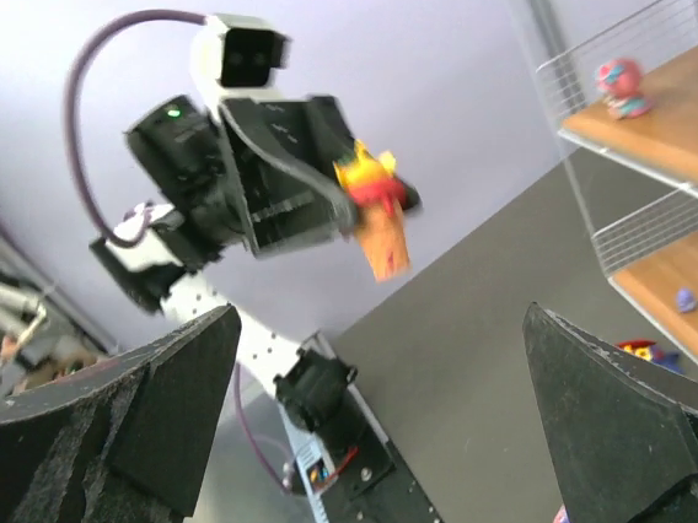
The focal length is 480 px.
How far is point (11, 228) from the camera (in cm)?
71.4
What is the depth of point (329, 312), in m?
0.951
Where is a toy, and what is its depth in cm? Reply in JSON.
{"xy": [618, 77], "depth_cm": 44.8}
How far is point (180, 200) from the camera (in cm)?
39.3
